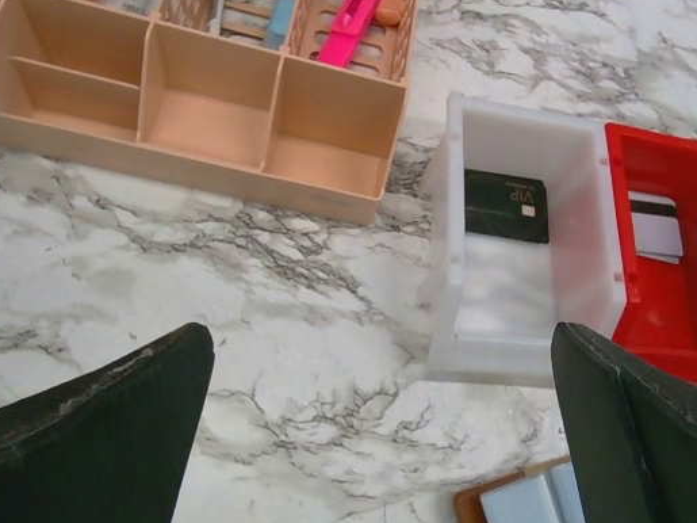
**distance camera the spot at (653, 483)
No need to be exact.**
roughly 87 millimetres

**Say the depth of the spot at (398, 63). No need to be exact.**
roughly 450 millimetres

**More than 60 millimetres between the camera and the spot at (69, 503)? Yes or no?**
yes

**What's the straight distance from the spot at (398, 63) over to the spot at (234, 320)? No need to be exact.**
roughly 228 millimetres

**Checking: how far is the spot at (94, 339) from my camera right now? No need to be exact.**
roughly 382 millimetres

